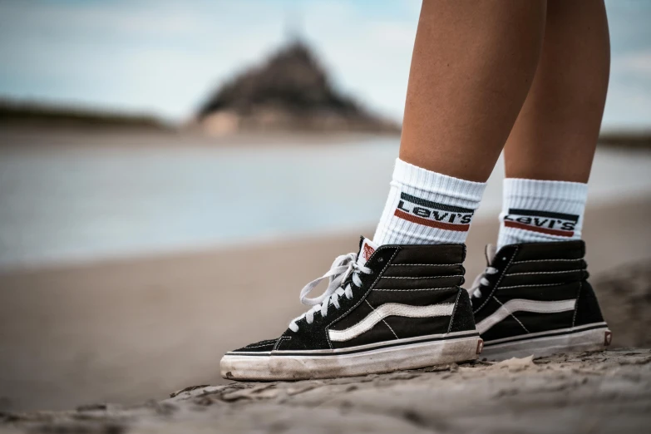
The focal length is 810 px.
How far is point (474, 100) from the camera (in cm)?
76.5
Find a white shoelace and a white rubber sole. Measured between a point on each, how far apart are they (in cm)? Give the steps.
White shoelace: pixel (332, 288), depth ≈ 86.7 cm
White rubber sole: pixel (350, 359), depth ≈ 81.8 cm
Difference across the image ≈ 7.0 cm
Depth difference = 86.7 - 81.8 = 4.9 cm
Straight-line distance = √(difference across the image² + depth difference²) = √(7.0² + 4.9²) = 8.5 cm
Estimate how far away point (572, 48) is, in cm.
90.8
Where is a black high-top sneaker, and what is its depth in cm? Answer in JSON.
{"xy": [371, 318], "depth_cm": 82.5}
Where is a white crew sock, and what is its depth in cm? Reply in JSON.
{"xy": [426, 208], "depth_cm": 79.9}
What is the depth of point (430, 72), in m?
0.78
